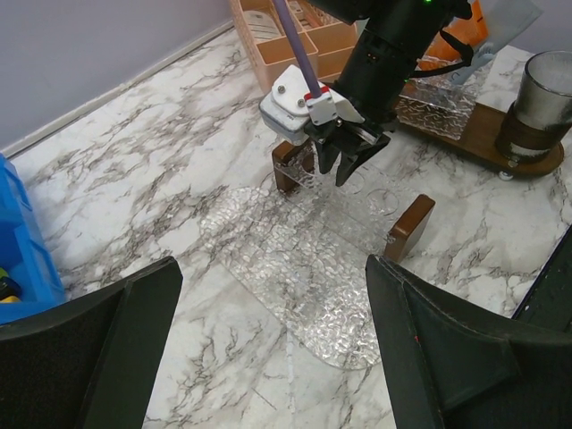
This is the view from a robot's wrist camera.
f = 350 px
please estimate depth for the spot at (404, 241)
about 0.356 meters
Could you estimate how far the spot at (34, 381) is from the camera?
about 0.064 meters
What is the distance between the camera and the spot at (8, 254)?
about 0.442 meters
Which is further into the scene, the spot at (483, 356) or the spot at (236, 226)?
the spot at (236, 226)
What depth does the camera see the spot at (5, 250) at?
about 0.438 meters
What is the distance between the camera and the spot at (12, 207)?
about 0.441 meters
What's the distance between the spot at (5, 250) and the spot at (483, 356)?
about 0.544 meters
